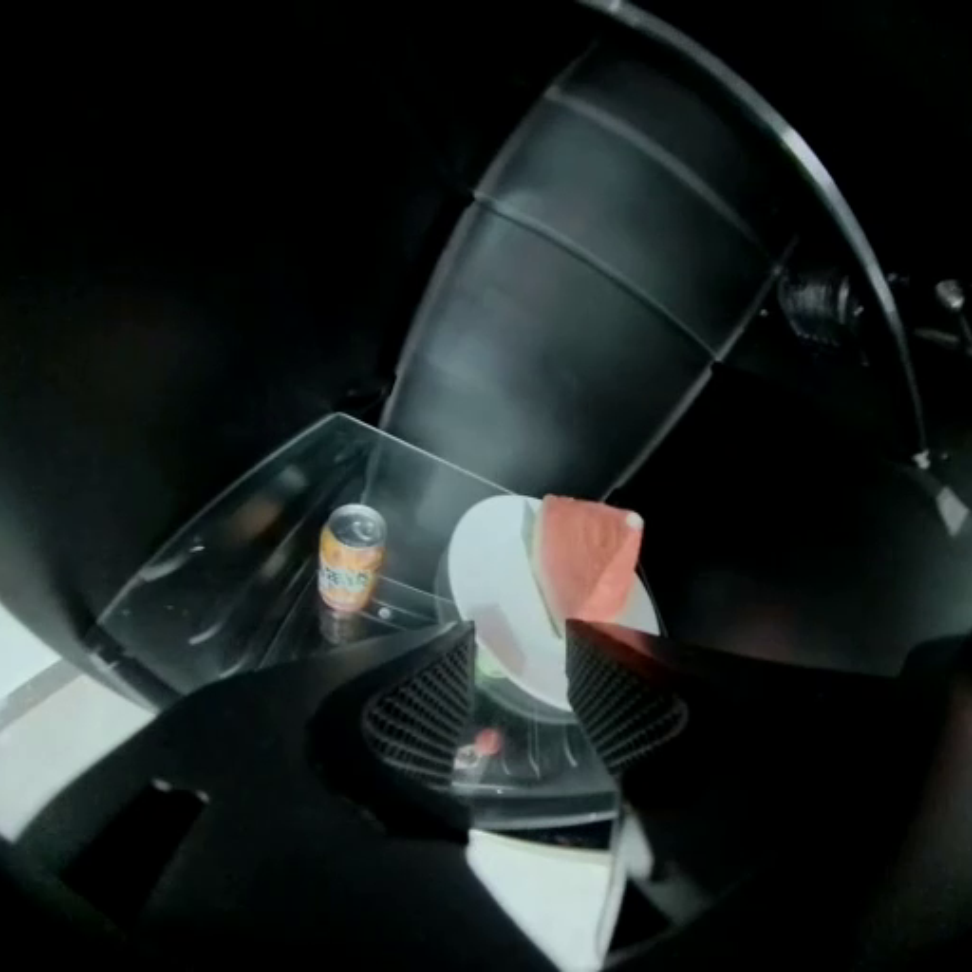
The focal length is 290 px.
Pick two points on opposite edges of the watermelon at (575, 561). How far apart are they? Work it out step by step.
Physical size ≈ 5.7 cm
Opposite edges: (538, 556), (634, 571)
Size in the image = √((634 - 538)² + (571 - 556)²) = 97 px
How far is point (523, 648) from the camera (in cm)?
12.8
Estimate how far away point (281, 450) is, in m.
0.154
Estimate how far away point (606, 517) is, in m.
0.157
